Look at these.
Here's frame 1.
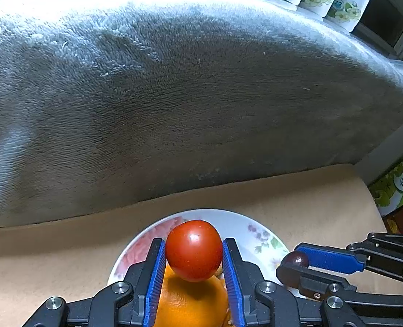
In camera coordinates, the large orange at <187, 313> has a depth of 12.2 cm.
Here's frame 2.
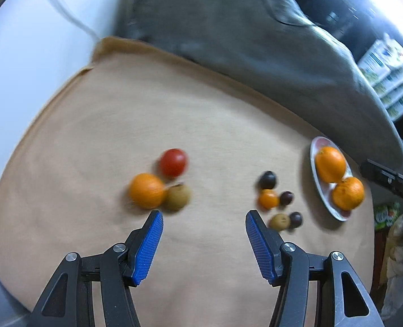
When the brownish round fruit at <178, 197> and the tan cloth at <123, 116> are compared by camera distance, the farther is the tan cloth.
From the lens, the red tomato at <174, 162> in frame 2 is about 18.8 cm away.
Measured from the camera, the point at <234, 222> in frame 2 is 20.2 cm away.
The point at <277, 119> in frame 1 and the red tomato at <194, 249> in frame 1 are 12.3 cm apart.
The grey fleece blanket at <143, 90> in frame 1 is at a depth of 10.9 cm.
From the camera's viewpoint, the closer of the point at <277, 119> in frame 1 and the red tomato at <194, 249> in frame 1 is the red tomato at <194, 249> in frame 1.
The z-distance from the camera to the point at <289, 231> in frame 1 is 23.9 cm.
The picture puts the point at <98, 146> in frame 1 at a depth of 12.2 cm.
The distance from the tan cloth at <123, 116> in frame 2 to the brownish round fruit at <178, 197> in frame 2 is 13.4 cm.
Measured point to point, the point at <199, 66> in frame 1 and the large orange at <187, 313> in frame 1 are 14.9 cm apart.
